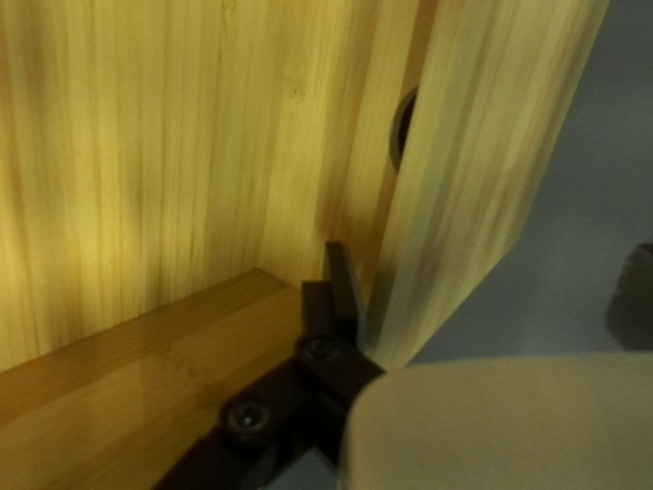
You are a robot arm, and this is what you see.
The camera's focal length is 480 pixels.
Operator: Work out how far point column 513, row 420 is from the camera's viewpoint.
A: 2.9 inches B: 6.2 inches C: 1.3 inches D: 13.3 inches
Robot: A
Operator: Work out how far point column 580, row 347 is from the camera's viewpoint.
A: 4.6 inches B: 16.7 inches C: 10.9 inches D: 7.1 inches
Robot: B
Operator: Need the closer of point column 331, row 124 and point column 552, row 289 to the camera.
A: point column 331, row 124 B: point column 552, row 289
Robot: A
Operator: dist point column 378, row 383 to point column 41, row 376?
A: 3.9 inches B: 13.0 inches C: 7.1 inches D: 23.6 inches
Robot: A
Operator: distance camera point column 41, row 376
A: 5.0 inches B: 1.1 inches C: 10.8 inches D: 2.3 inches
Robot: A
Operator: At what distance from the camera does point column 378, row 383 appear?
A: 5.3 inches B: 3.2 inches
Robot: B
